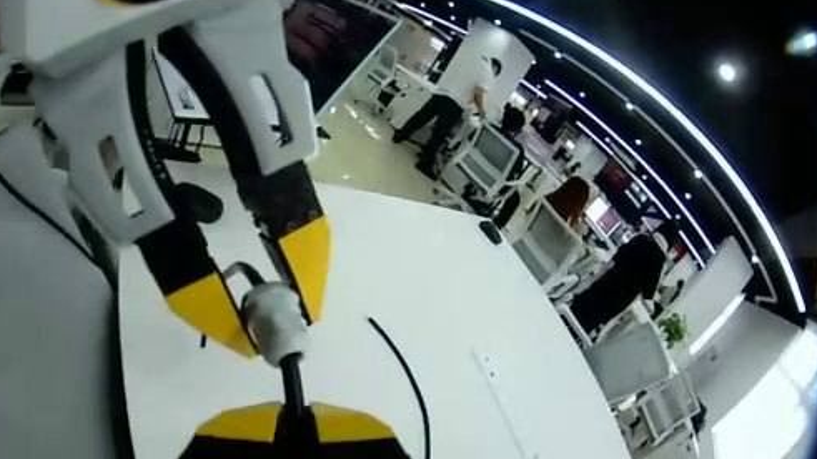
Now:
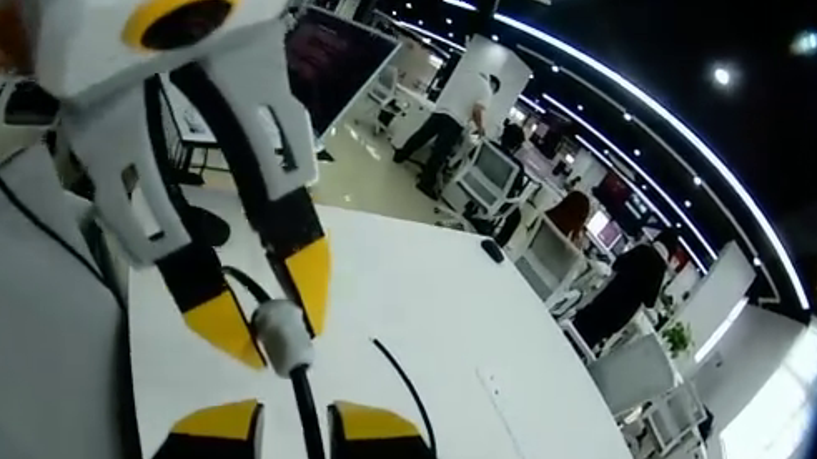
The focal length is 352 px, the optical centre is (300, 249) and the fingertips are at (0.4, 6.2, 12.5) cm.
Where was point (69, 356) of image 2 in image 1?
[57, 341]
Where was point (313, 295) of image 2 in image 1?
[310, 278]
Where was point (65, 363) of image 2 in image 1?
[53, 348]
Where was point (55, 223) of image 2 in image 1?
[42, 202]
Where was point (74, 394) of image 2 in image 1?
[62, 381]
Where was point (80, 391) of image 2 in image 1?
[69, 378]
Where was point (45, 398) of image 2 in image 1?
[33, 385]
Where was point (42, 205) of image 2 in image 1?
[28, 183]
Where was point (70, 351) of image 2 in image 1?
[59, 336]
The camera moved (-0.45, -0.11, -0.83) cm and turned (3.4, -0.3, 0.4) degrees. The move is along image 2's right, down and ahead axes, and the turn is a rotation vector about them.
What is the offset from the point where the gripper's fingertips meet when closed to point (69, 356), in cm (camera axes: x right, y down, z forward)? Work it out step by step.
Match in image 1: (57, 341)
Lens distortion: too large to triangulate
Depth by eye ≈ 25.1 cm
Right of the camera ≈ -20.4 cm
Down from the camera ≈ 9.4 cm
From the fingertips = (right, down, depth) - fingertips = (-20.4, 9.4, 25.1) - (0.4, 6.2, 12.5) = (-20.8, 3.2, 12.6) cm
Between the fingers? no
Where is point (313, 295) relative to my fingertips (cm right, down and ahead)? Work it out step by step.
Match in image 1: (310, 278)
Lens distortion: small
Without the rotation = (310, 278) rotated by (-3.4, 0.3, -0.4) degrees = (312, 299)
Disparity in y = 299 - 295 = 4 px, too small to triangulate
Depth by eye ≈ 13.6 cm
Right of the camera = (x - centre x) · depth / focal length = (313 - 300) · 13.6 / 352 = 0.5 cm
Down from the camera = (y - centre y) · depth / focal length = (295 - 249) · 13.6 / 352 = 1.8 cm
From the fingertips = (right, down, depth) - fingertips = (0.5, 1.8, 13.6) - (0.4, 6.2, 12.5) = (0.1, -4.4, 1.1) cm
Between the fingers? no
